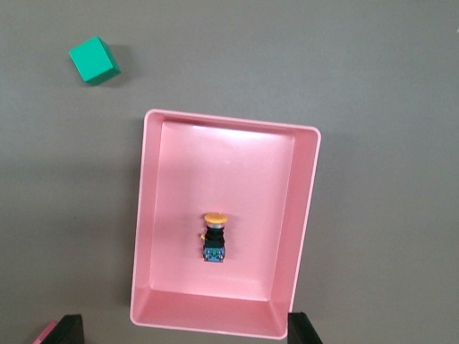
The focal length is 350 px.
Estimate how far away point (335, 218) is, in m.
0.59
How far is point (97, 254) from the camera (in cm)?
60.8
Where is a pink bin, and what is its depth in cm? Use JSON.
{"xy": [245, 169], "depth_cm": 57.8}
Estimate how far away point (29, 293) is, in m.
0.62
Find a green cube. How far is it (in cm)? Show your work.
Position in the image: (94, 61)
Opposite edges: (78, 70), (111, 53)
Span in pixels = √((111 - 78)² + (70 - 53)²) = 37 px
Actual span ≈ 5.5 cm
Distance from the camera = focal length · actual span / span in pixels = 350 · 5.5 / 37 = 52.0 cm
